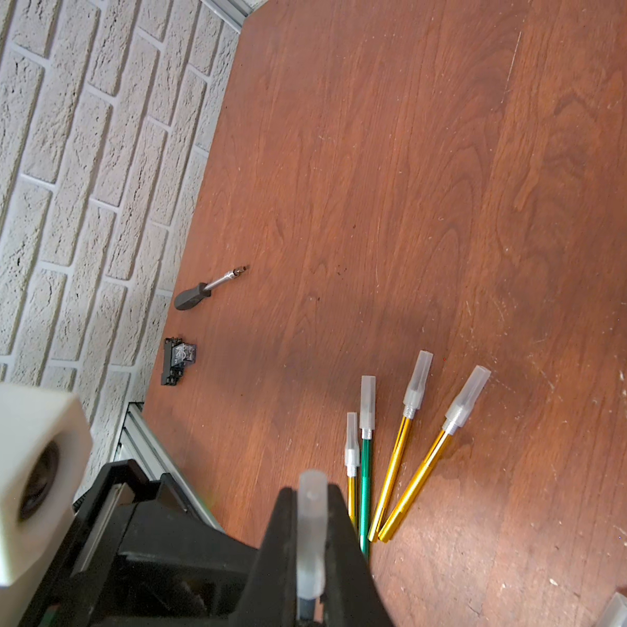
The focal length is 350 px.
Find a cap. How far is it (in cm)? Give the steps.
Position in the image: (459, 410)
Endpoints: (446, 432), (485, 368)
Size in the image = sqrt((485 - 446)**2 + (432 - 368)**2) = 75 px
Real size ~ 4.8 cm
Distance = focal length * real size / size in the image = 350 * 4.8 / 75 = 22.4 cm
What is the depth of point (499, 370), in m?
0.230
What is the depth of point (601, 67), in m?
0.221
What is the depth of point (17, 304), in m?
0.537
